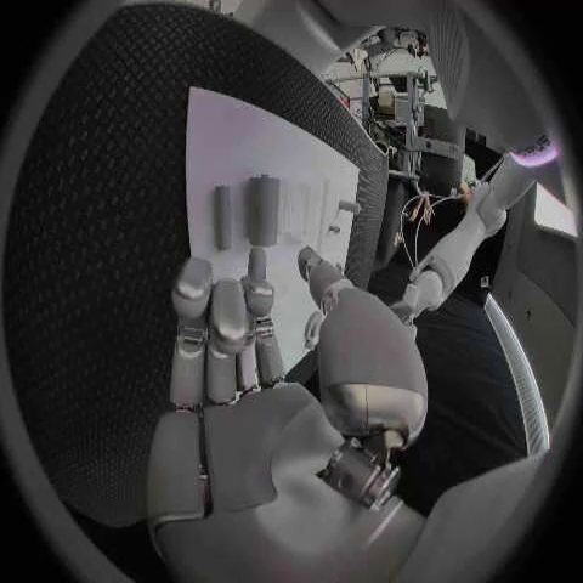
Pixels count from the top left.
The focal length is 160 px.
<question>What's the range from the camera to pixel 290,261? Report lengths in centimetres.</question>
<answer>25.3 centimetres</answer>
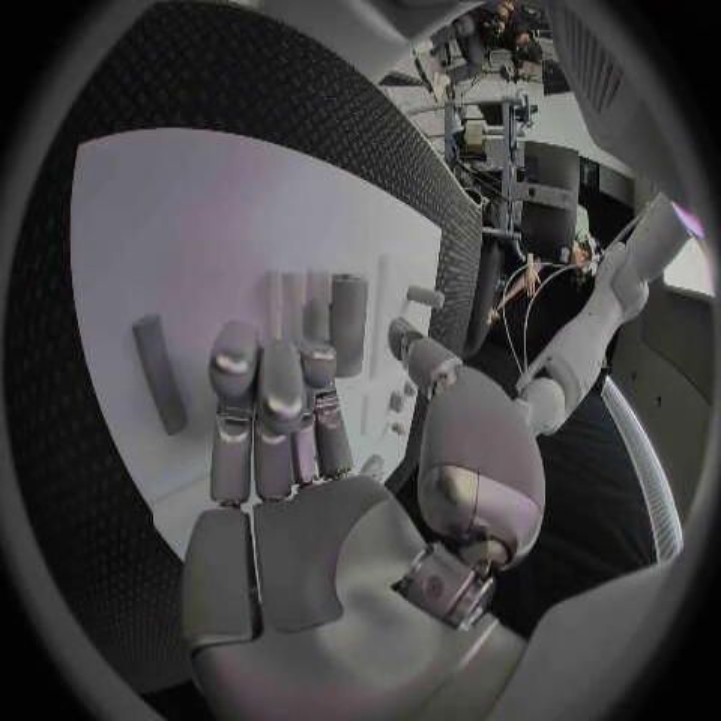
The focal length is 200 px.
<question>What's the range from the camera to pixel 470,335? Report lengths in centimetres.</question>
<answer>123.3 centimetres</answer>
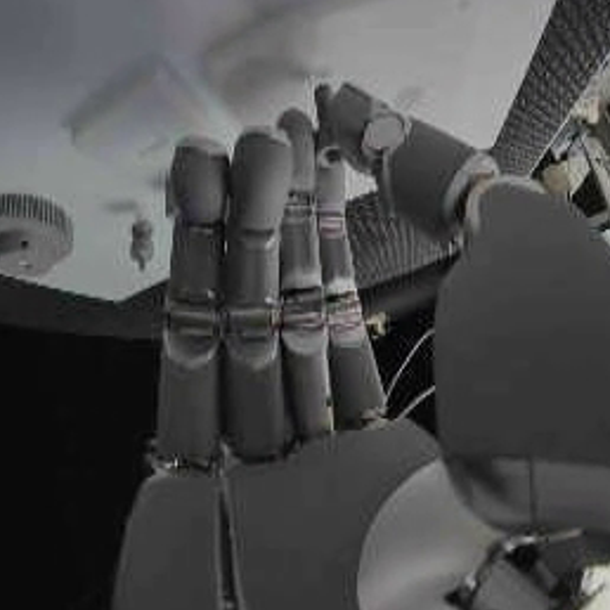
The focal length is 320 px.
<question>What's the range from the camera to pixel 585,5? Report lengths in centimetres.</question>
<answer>8.8 centimetres</answer>
